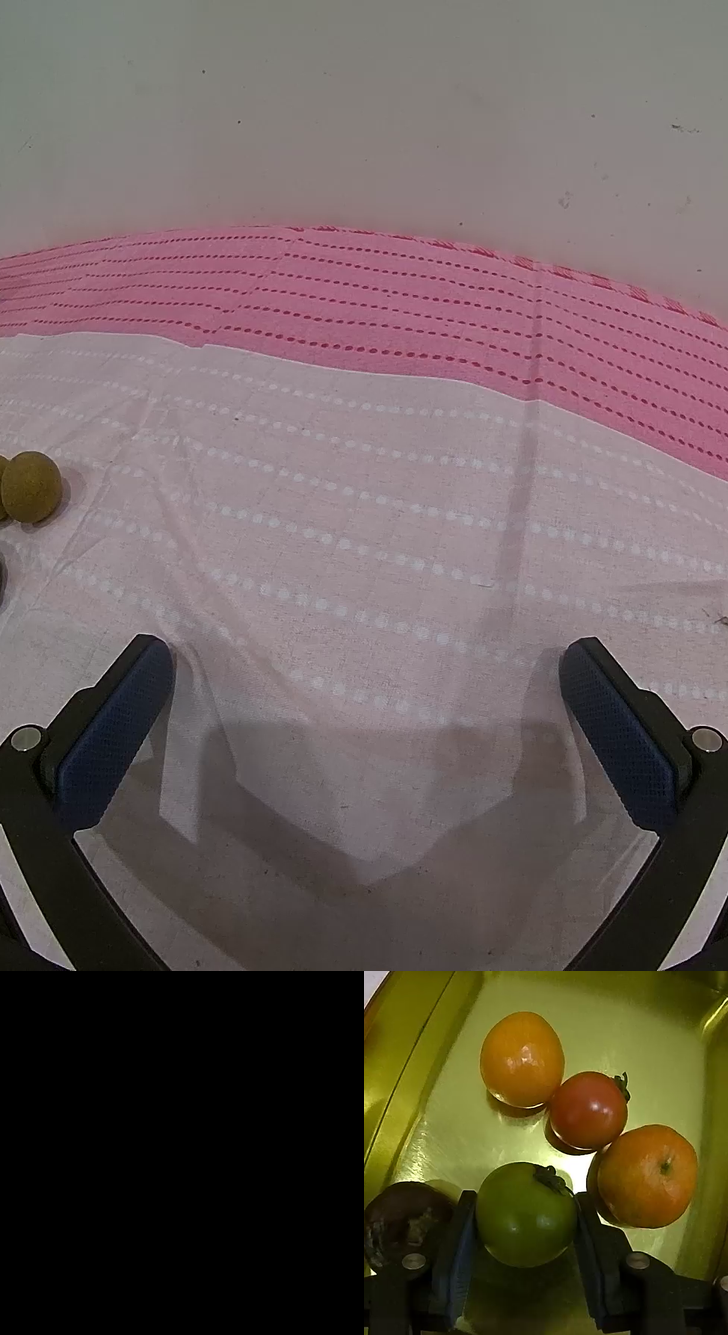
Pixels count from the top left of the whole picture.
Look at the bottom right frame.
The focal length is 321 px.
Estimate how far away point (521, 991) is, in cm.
16.5
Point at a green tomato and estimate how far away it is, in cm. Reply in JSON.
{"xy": [526, 1215], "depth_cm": 9.6}
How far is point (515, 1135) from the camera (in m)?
0.14
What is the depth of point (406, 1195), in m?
0.11
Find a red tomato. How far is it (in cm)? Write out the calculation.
Position in the image: (588, 1109)
Opposite edges: (548, 1112), (628, 1112)
Apparent size = 628 − 548 = 80 px
True size ≈ 3.2 cm
Depth = focal length × true size / apparent size = 321 × 3.2 / 80 = 12.8 cm
